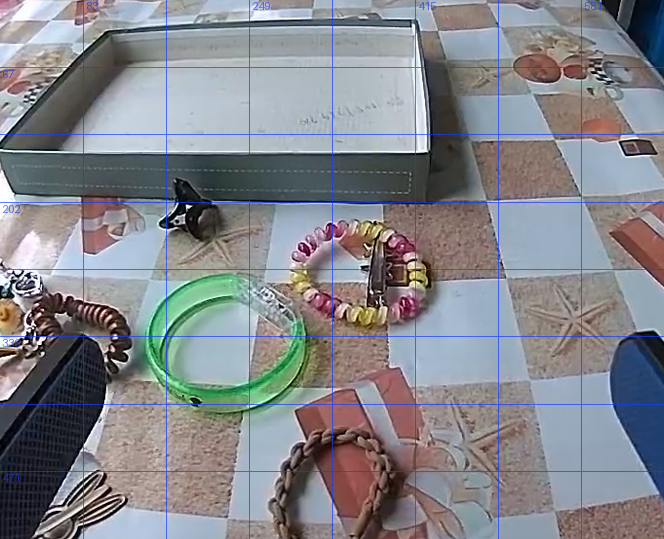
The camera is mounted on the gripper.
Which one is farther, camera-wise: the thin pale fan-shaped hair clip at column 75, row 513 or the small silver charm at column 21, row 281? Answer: the small silver charm
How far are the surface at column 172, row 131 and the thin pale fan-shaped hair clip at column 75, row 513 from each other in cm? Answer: ~29.0 cm
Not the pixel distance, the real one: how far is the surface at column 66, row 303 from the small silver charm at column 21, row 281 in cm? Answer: ~4.6 cm
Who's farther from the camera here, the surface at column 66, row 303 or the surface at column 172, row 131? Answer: the surface at column 172, row 131
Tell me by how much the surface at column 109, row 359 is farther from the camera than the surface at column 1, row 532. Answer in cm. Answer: ~19.8 cm
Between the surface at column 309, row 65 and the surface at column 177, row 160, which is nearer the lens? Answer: the surface at column 177, row 160
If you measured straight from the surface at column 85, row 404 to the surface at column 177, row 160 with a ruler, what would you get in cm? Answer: ~26.5 cm
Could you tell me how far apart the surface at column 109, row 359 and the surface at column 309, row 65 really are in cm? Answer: ~32.2 cm
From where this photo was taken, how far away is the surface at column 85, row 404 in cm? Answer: ~10.3 cm
